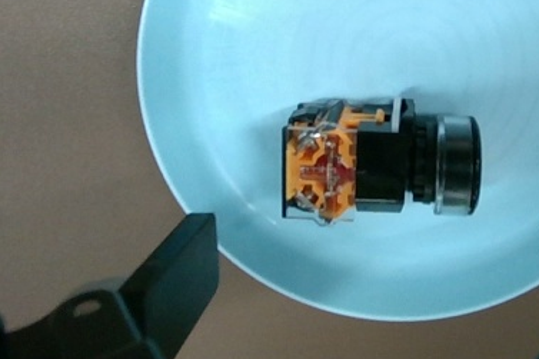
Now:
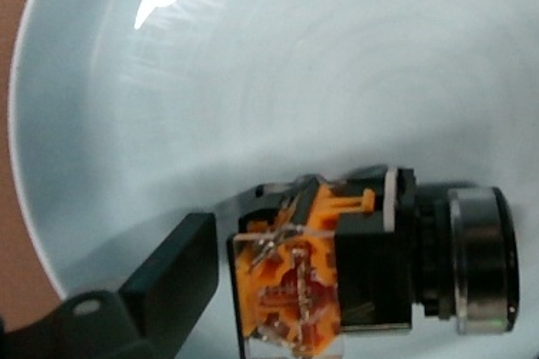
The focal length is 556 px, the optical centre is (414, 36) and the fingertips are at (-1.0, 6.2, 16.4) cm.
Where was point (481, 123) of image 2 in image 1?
[465, 73]
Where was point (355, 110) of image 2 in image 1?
[374, 54]
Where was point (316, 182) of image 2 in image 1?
[342, 103]
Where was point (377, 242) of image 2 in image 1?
[386, 139]
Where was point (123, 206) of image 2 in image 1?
[201, 113]
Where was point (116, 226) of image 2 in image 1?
[196, 128]
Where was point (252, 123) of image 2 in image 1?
[299, 57]
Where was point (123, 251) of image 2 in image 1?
[200, 149]
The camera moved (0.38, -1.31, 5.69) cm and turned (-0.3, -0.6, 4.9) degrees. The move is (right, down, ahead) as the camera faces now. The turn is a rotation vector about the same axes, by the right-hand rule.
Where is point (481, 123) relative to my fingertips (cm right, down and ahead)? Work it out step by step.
Match in image 1: (465, 73)
Lens distortion: small
With the camera's turn undone = (465, 73) rotated by (0.3, 0.6, -4.9) degrees = (474, 65)
Disparity in y = 65 - 123 = -58 px
Pixels from centre = 65 - 36 = 29 px
Depth = (focal length * move down - pixels from centre * move ahead) / disparity = (556 * (-1.31) - 29 * 5.69) / (-58) = (-728.36 - 165.01) / (-58) = -893.37 / (-58) = 15.4 cm
Right of the camera = (x - centre x) * depth / focal length = (481 - 414) * 15.4 / 556 = 1.9 cm
Down from the camera = (y - centre y) * depth / focal length = (123 - 36) * 15.4 / 556 = 2.4 cm
Offset = (right, down, depth) - fingertips = (1.9, 2.4, 15.4) - (-1.0, 6.2, 16.4) = (2.9, -3.8, -1.0) cm
Between the fingers? no
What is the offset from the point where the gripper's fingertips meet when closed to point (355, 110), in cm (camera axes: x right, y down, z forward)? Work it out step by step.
Match in image 1: (374, 54)
Lens distortion: small
With the camera's turn undone = (374, 54) rotated by (0.3, 0.6, -4.9) degrees = (381, 54)
Disparity in y = 54 - 110 = -56 px
Pixels from centre = 54 - 36 = 18 px
Depth = (focal length * move down - pixels from centre * move ahead) / disparity = (556 * (-1.31) - 18 * 5.69) / (-56) = (-728.36 - 102.42) / (-56) = -830.78 / (-56) = 14.8 cm
Right of the camera = (x - centre x) * depth / focal length = (355 - 414) * 14.8 / 556 = -1.6 cm
Down from the camera = (y - centre y) * depth / focal length = (110 - 36) * 14.8 / 556 = 2.0 cm
Offset = (right, down, depth) - fingertips = (-1.6, 2.0, 14.8) - (-1.0, 6.2, 16.4) = (-0.6, -4.2, -1.6) cm
Between the fingers? no
